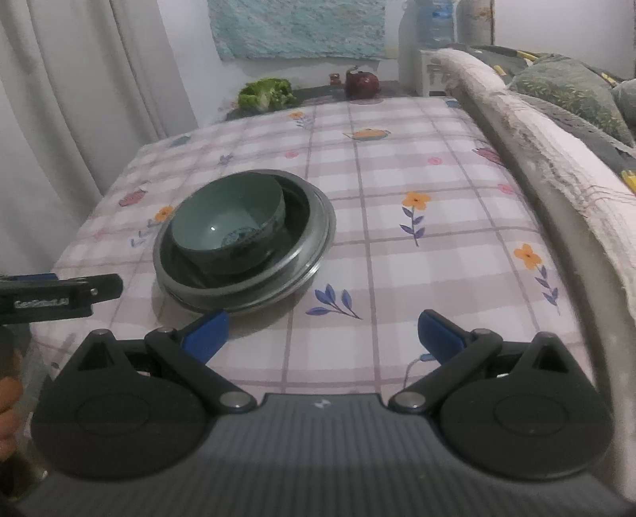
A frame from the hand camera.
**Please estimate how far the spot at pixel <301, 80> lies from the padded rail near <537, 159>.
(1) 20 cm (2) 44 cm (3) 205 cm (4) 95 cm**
3

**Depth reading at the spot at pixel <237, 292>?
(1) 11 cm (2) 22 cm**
2

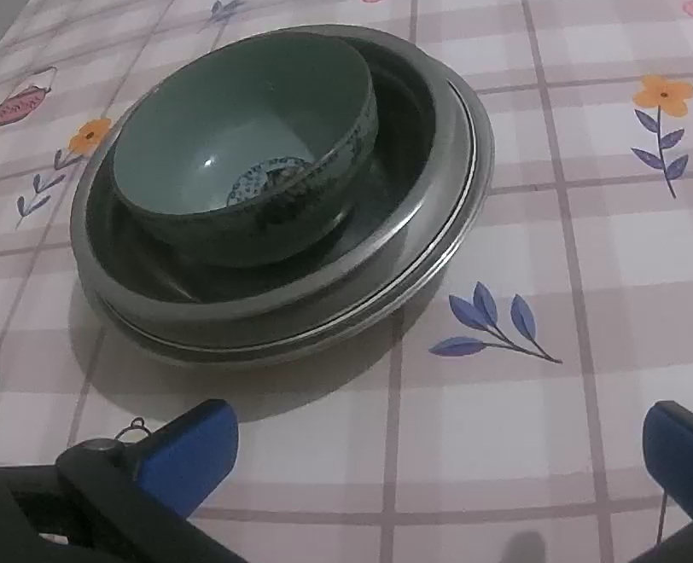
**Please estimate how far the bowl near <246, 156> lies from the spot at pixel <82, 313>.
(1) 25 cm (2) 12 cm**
2

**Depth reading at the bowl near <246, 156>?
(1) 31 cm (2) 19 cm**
1

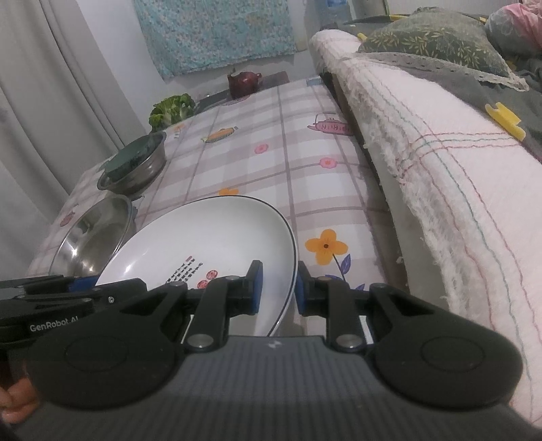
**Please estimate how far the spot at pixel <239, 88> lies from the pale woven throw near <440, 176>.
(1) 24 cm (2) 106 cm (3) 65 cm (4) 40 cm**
3

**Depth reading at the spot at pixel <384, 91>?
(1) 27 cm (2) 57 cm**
1

